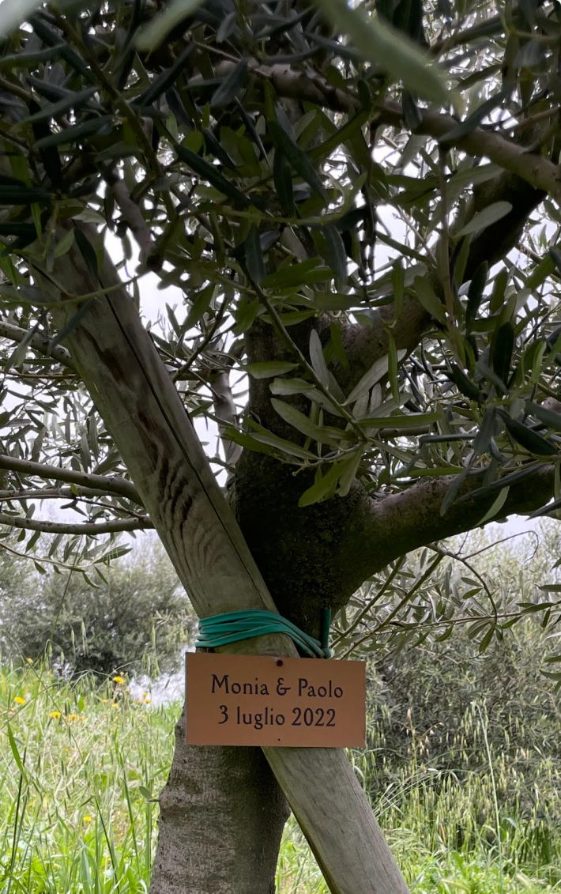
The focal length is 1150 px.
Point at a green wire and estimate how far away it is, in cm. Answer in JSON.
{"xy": [259, 628], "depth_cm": 97.6}
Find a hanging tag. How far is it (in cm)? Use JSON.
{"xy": [274, 701], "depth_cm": 97.3}
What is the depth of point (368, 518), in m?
1.063
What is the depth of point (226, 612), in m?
0.981
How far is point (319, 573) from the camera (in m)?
1.068
